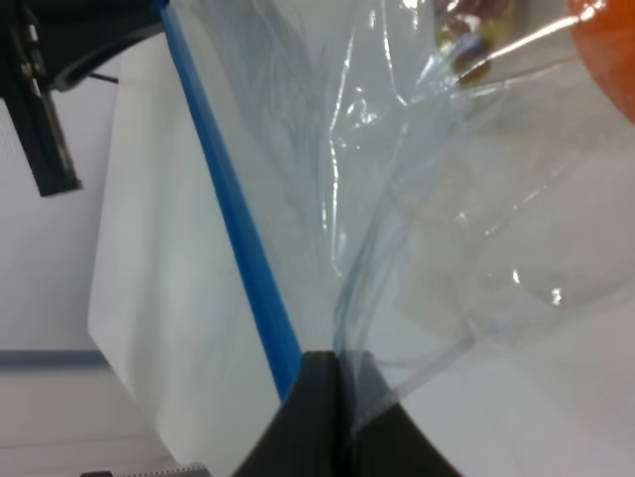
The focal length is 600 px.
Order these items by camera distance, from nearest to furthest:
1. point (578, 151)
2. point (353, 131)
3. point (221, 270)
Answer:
point (578, 151)
point (353, 131)
point (221, 270)

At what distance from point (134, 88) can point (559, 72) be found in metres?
0.556

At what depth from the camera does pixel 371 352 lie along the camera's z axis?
1.017 feet

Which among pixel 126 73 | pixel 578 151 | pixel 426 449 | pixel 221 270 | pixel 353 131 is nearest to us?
pixel 426 449

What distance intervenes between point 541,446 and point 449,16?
0.195 m

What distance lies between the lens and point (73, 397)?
75.3cm

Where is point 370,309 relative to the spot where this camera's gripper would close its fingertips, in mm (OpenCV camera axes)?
(24, 4, 192)

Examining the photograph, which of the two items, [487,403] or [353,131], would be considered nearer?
[487,403]

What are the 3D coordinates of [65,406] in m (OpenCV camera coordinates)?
(-0.307, 0.202, 0.743)

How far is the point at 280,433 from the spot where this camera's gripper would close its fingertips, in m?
0.035

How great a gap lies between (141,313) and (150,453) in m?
0.148

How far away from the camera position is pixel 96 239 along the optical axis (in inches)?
31.06

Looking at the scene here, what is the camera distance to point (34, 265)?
75.5 cm

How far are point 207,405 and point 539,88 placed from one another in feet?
1.117

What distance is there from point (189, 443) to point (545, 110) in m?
0.384

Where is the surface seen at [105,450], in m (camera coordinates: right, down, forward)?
(-0.247, 0.245, 0.712)

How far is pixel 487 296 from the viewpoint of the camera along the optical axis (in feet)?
0.845

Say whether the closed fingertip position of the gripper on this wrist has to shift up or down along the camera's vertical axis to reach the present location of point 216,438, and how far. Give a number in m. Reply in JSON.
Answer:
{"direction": "down", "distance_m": 0.117}

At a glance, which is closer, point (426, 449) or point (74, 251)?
point (426, 449)

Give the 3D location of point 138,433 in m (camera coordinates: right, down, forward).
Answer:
(-0.202, 0.218, 0.689)

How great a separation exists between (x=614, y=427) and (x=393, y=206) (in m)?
0.144

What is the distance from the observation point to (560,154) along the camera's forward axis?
24.1 centimetres

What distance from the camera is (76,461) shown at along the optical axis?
2.287ft

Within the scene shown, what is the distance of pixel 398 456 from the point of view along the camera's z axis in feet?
0.265

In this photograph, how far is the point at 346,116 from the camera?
0.347m

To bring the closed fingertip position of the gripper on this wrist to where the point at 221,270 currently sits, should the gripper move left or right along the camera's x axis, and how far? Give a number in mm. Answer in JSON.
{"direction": "left", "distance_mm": 79}
